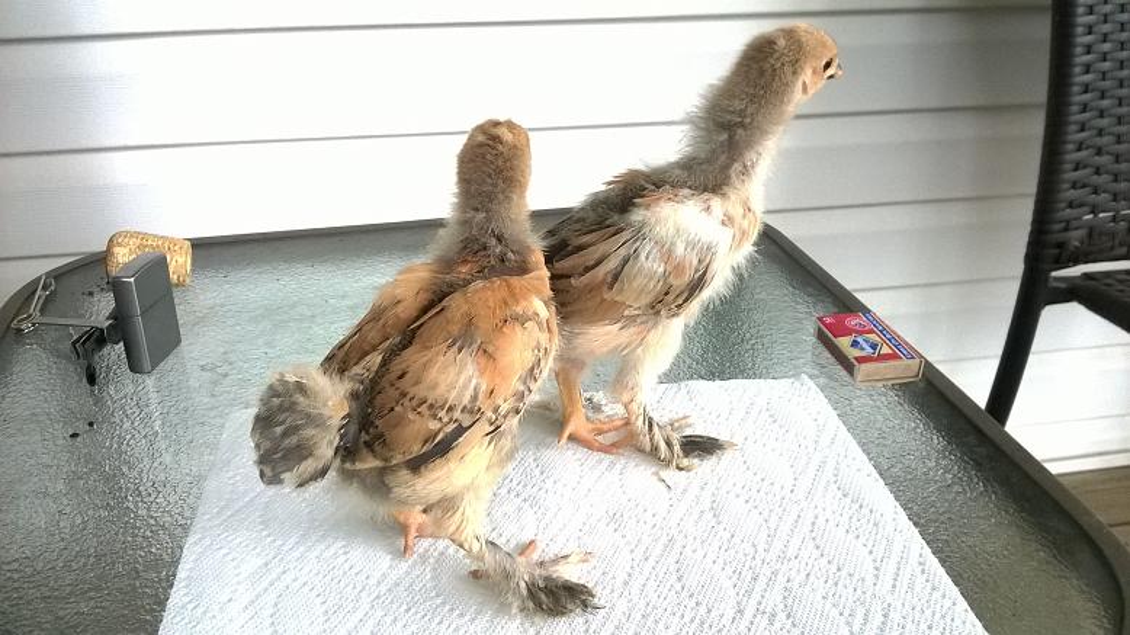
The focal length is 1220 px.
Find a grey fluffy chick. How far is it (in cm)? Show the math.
Pixel: (674, 243)
Endpoints: (565, 439), (796, 25)
Apparent span = sqrt((796 - 565)^2 + (439 - 25)^2) = 474 px
Actual span ≈ 20.7 cm
Depth = focal length * actual span / apparent span = 1220 * 20.7 / 474 = 53.3 cm
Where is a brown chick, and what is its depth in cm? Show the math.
Pixel: (439, 378)
Endpoints: (404, 552), (491, 121)
Apparent span = sqrt((491 - 404)^2 + (552 - 121)^2) = 440 px
Actual span ≈ 17.0 cm
Depth = focal length * actual span / apparent span = 1220 * 17.0 / 440 = 47.1 cm
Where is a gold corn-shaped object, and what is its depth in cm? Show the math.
Pixel: (150, 243)
Endpoints: (106, 244), (190, 260)
Apparent span = sqrt((190 - 106)^2 + (260 - 244)^2) = 86 px
Actual span ≈ 5.1 cm
Depth = focal length * actual span / apparent span = 1220 * 5.1 / 86 = 72.3 cm
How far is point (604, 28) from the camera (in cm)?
81.8
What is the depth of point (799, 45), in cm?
51.5
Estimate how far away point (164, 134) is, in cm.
80.0
